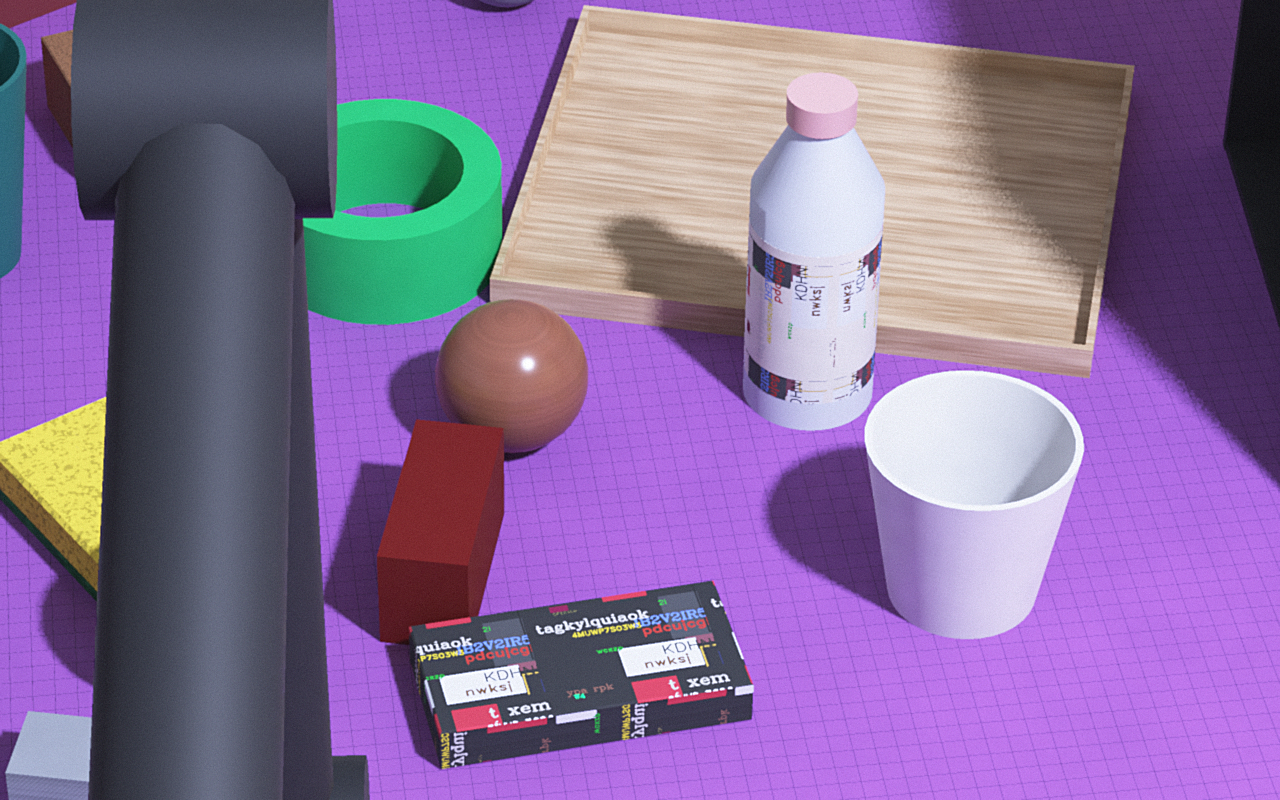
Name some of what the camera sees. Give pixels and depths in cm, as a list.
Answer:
- bottle [813, 264]: 170.3 cm

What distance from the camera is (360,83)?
1.964m

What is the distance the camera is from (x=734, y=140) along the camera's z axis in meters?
1.926

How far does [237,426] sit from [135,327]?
4.3 centimetres

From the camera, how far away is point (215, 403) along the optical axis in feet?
3.509

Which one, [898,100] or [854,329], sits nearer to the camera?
[854,329]

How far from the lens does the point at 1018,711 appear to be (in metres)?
1.624

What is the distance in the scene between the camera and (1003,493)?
168.4 centimetres

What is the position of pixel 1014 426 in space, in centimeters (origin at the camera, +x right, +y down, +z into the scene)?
(15.6, 1.1, 166.7)

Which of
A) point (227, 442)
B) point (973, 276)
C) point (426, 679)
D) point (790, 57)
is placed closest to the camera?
point (227, 442)

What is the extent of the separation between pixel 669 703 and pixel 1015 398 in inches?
7.82

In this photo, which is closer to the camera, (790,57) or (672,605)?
(672,605)

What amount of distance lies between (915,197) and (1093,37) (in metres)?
0.171

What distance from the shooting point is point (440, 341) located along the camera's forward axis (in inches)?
71.13

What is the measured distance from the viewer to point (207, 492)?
1.057 metres

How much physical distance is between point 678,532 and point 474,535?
0.113 metres

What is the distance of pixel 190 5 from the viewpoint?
1.123 meters

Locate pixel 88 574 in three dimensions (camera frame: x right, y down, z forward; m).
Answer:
(-0.230, 0.073, 1.662)
